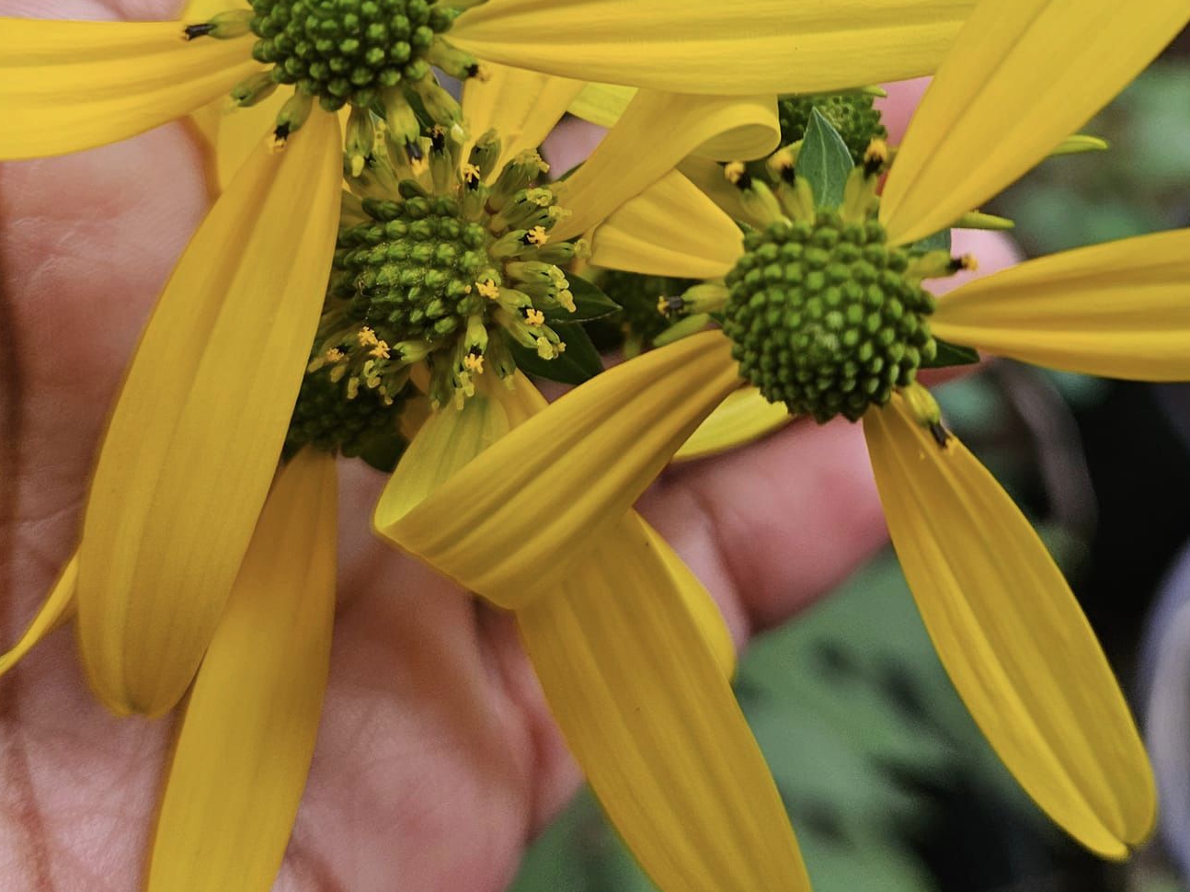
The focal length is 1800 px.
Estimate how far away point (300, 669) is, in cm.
16.2
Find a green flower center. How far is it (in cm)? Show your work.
Pixel: (448, 278)
Opposite edges: (337, 377), (548, 185)
Apparent size = √((548 - 337)² + (377 - 185)²) = 285 px
Physical size ≈ 2.4 cm
Depth = focal length · physical size / apparent size = 1800 · 2.4 / 285 = 15.2 cm
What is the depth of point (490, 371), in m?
0.153
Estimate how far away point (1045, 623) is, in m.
0.144
